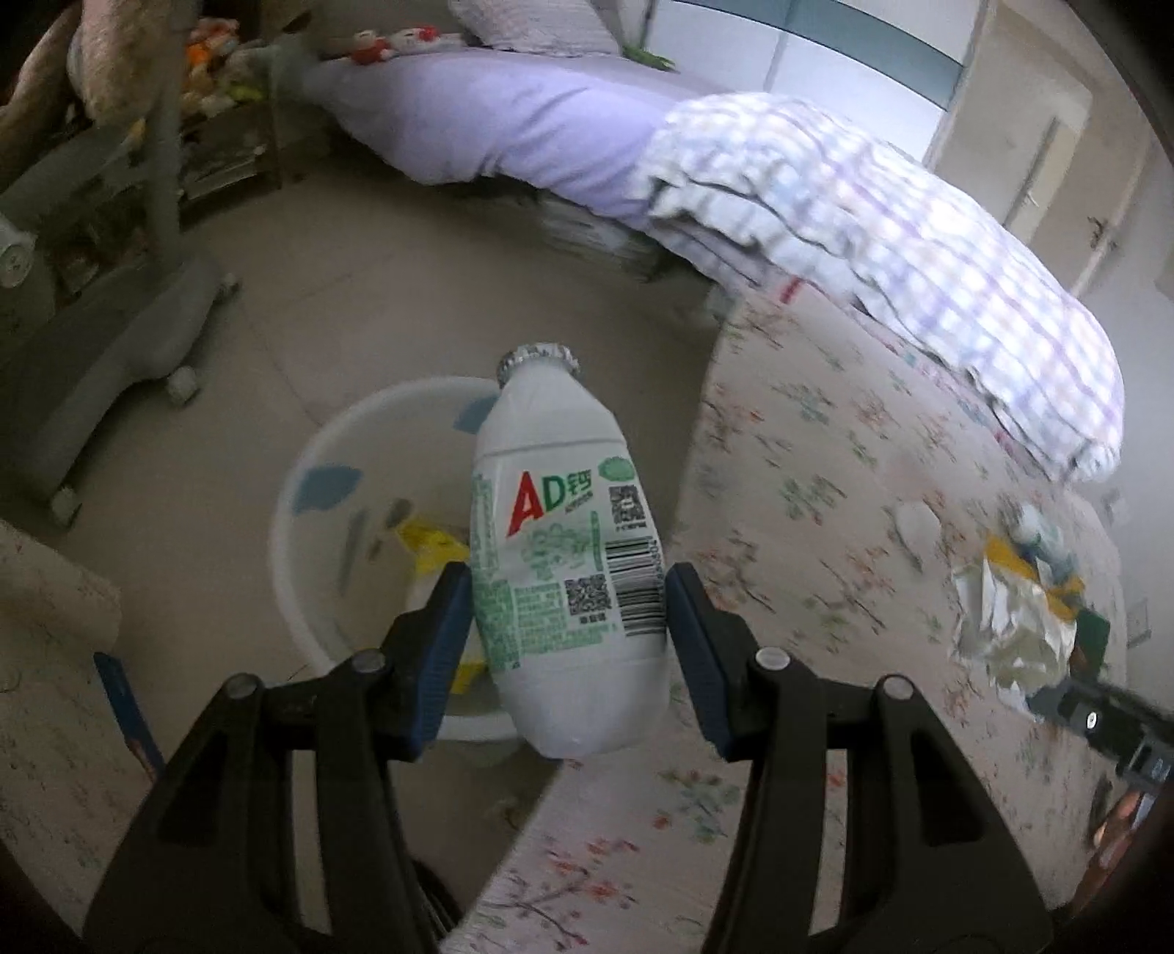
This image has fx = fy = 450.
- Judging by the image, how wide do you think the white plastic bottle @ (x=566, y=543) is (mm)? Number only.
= 50
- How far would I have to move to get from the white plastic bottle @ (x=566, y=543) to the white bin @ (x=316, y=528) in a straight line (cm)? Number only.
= 17.3
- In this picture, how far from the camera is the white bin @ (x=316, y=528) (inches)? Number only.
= 8.5
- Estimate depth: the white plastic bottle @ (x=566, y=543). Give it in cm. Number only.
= 11.2
